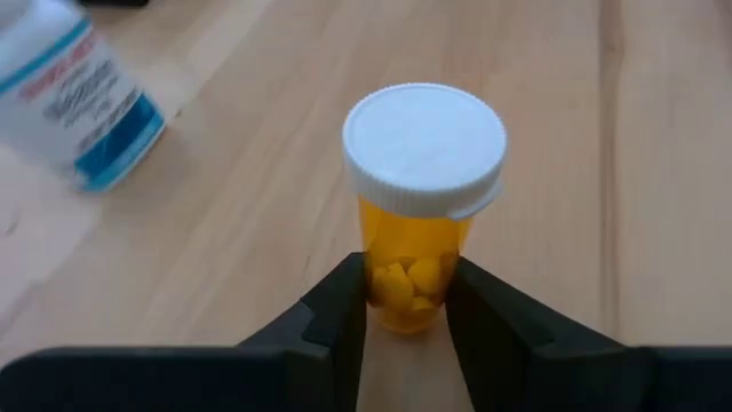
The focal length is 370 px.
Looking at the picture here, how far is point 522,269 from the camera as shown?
117 millimetres

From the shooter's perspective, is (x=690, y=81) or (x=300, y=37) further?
(x=300, y=37)

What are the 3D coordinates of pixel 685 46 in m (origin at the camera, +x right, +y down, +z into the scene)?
(0.140, -0.073, 0.163)

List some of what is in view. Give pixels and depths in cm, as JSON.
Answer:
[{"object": "cap", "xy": [424, 140], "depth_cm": 5.6}, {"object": "orange medicine bottle", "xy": [414, 272], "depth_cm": 7.8}]

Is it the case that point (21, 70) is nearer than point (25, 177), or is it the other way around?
point (21, 70)

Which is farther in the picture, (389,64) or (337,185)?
(389,64)

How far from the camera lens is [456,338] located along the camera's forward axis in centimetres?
9.2

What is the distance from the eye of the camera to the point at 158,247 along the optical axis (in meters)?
0.140

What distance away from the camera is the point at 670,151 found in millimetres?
134

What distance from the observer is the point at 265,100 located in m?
0.181

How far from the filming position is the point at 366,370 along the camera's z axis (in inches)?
4.20

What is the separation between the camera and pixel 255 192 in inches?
5.87

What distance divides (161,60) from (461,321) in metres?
0.222

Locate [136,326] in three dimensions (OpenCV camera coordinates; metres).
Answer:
(-0.078, 0.039, 0.124)

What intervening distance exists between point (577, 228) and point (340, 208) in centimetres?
8.2

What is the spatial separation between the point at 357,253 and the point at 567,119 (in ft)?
0.344

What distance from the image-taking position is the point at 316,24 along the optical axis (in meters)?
0.213

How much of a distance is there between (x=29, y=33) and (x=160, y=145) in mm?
60
